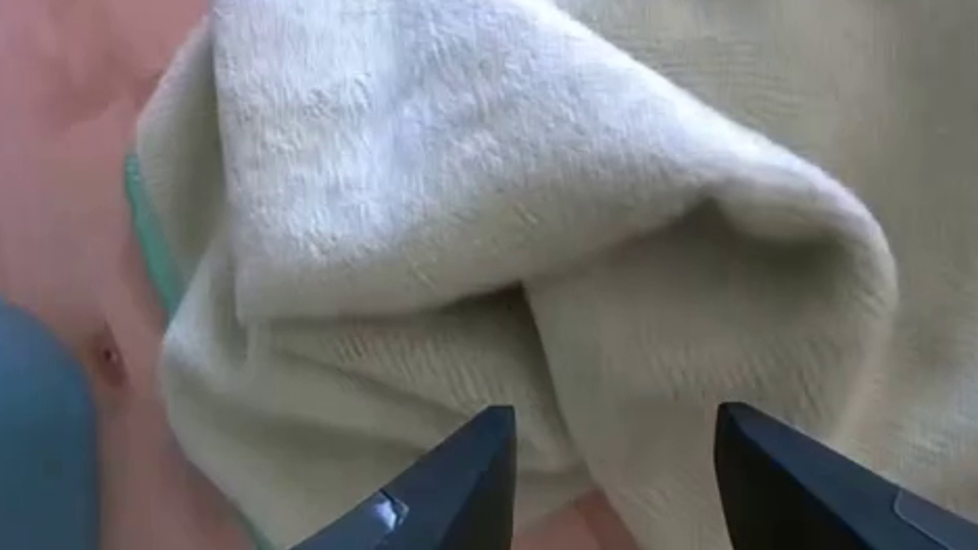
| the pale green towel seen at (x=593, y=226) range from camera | 4 inches |
